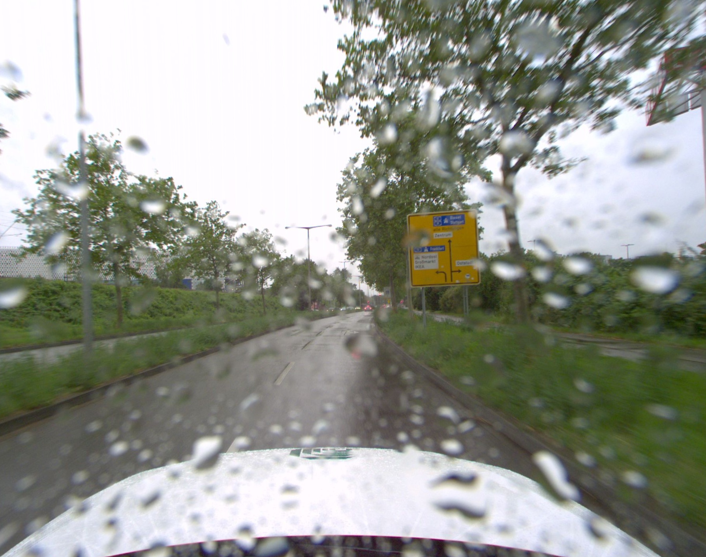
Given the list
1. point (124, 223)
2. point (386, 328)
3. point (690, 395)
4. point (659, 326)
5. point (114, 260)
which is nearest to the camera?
point (690, 395)

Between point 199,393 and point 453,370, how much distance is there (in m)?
4.59

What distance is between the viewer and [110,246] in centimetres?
2204

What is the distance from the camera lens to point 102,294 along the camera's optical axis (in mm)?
44528

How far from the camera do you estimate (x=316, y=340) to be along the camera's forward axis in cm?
1616

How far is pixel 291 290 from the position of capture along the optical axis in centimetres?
6923

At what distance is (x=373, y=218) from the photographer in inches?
804

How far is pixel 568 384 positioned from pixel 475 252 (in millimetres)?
12598

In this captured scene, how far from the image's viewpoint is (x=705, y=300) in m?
12.2

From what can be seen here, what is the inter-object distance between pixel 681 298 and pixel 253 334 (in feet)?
52.2

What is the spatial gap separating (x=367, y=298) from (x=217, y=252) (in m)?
24.2

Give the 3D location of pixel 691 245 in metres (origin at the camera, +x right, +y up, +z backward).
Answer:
(11.36, 1.03, -14.35)

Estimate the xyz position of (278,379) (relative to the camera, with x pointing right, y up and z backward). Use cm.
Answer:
(-153, -202, -749)

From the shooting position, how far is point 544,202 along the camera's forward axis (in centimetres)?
1578

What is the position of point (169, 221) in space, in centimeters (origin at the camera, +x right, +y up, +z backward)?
(-1137, 348, -2276)

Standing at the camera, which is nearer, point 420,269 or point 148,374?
point 148,374

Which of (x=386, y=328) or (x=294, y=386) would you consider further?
(x=386, y=328)

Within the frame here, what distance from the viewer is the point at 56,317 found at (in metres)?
33.9

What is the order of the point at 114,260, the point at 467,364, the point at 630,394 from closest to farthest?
the point at 630,394 < the point at 467,364 < the point at 114,260

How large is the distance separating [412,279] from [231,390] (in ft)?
37.6

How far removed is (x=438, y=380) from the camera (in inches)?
295

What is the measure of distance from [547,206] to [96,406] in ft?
52.5

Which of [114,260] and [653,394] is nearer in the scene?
[653,394]
